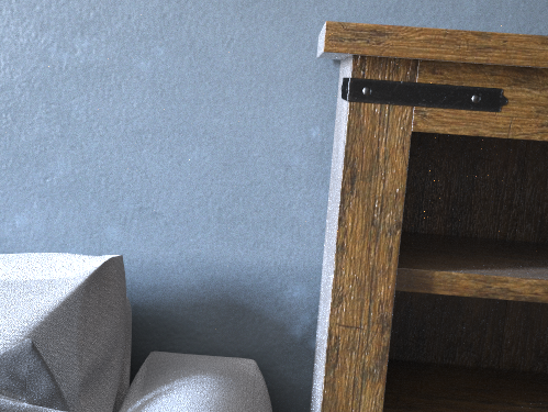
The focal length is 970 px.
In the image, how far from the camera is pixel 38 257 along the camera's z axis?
156 centimetres

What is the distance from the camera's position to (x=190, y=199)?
1760 millimetres

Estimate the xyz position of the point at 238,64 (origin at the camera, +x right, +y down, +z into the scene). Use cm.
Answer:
(-6, -25, 173)

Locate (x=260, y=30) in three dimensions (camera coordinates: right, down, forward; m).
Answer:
(-0.02, -0.31, 1.72)

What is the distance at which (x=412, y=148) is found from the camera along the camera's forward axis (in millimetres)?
1694

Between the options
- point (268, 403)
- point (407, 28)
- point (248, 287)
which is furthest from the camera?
point (248, 287)

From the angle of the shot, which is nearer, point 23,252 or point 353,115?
point 353,115

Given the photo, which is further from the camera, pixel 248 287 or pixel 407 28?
pixel 248 287

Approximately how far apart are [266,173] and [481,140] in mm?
376

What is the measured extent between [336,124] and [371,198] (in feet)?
1.15

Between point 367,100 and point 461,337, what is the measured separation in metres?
0.61

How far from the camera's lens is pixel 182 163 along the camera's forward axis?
1.75 metres

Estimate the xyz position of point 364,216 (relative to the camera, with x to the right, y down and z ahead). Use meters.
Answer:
(0.12, 0.02, 1.33)

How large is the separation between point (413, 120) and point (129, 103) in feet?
2.04

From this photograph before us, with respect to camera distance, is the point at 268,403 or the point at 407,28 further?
the point at 268,403

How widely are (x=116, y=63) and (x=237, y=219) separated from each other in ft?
1.15

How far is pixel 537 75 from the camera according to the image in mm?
1299

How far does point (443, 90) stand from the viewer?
130 centimetres

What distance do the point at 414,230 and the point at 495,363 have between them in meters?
0.28

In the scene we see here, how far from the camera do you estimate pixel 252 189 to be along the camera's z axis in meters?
1.76

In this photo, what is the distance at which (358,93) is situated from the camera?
130 centimetres

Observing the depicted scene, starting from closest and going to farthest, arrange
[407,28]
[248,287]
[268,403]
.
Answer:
[407,28] < [268,403] < [248,287]

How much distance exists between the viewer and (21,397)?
1354 millimetres
